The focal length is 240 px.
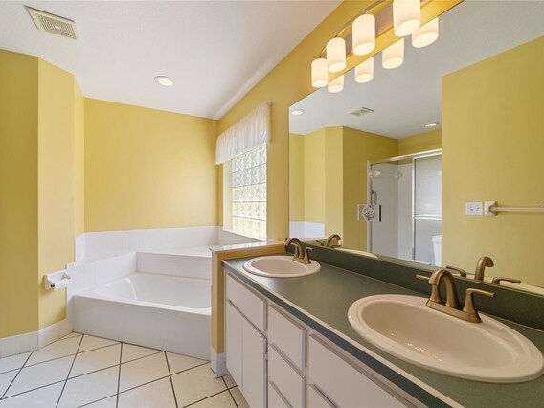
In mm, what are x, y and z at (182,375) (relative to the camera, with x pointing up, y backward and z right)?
(-1213, -1673, -635)

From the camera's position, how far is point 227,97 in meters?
2.74

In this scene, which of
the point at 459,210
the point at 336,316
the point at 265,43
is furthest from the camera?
the point at 265,43

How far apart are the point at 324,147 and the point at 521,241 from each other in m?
1.12

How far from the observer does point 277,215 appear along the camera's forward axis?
6.99ft

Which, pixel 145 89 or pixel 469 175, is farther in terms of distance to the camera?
pixel 145 89

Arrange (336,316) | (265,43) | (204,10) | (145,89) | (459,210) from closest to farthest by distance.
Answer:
(336,316), (459,210), (204,10), (265,43), (145,89)

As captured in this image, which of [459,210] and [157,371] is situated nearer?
[459,210]

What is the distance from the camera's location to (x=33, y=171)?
1.95 meters

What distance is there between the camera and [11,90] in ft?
6.22

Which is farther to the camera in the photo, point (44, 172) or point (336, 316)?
point (44, 172)

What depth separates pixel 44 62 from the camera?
2009 mm

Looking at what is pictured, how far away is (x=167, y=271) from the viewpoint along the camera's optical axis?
275cm

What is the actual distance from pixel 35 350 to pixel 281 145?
2672 millimetres

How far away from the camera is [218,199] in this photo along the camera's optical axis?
3.53m

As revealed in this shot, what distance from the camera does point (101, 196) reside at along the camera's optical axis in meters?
2.77

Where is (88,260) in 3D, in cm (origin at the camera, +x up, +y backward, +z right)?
(-60, -246, -192)

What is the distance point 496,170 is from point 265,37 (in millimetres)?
1659

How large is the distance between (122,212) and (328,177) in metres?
2.56

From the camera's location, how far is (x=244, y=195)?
124 inches

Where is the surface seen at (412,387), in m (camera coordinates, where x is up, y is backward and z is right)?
(-0.39, -0.52, 0.30)

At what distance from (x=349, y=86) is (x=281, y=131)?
71 centimetres

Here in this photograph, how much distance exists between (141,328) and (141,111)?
8.20 ft
